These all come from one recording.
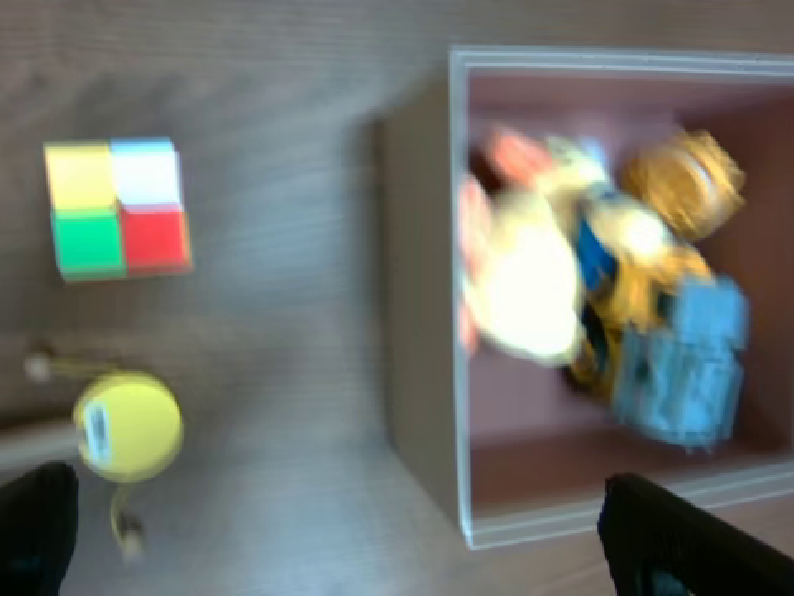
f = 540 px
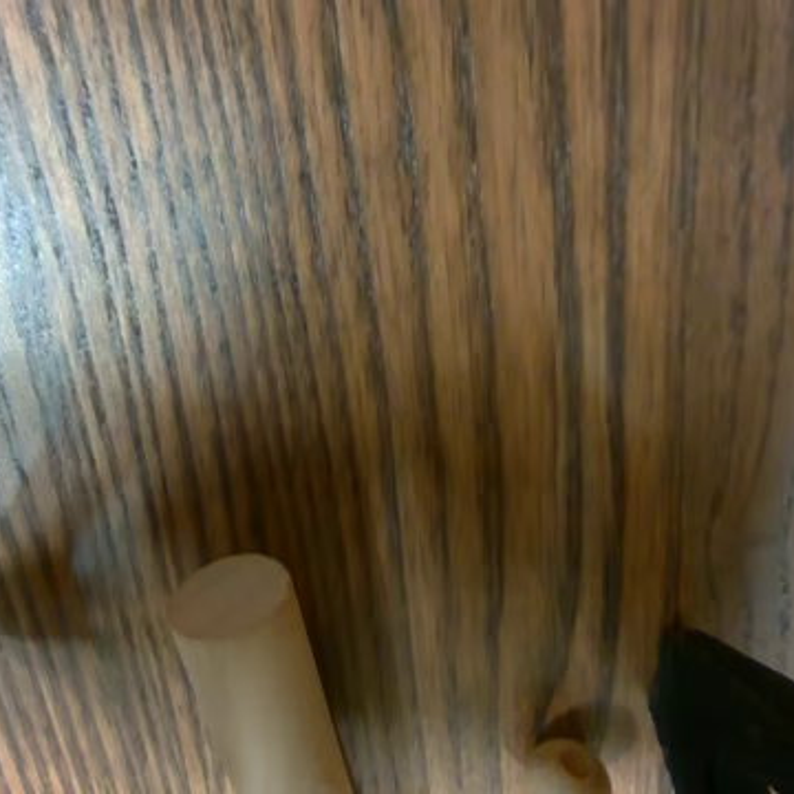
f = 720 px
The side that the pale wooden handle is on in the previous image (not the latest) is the left.
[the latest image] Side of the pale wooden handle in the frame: left.
